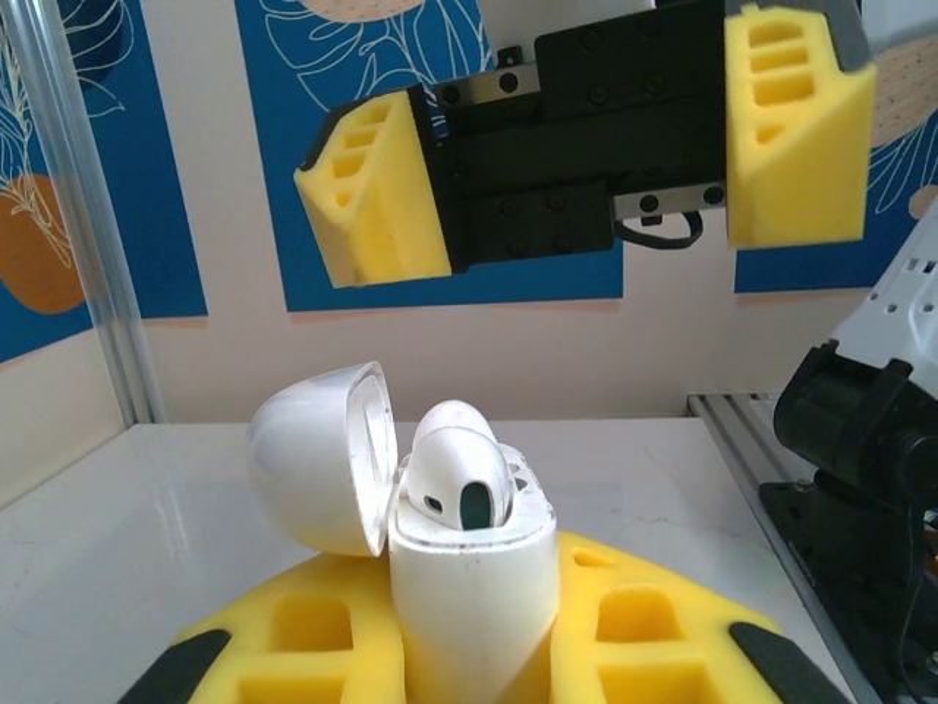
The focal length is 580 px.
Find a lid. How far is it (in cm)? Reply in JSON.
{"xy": [320, 440], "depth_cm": 6.4}
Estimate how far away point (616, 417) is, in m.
0.720
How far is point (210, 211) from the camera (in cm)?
70.7
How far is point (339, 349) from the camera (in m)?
0.739
